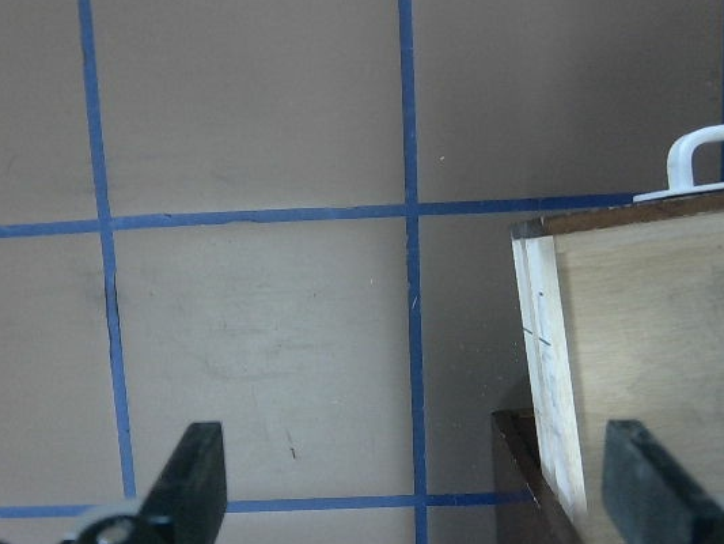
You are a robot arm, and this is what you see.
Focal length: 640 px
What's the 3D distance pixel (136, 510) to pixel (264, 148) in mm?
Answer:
about 396 mm
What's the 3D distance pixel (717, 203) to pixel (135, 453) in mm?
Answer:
about 449 mm
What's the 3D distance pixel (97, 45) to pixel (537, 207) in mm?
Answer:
about 352 mm
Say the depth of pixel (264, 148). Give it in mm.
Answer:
about 482 mm
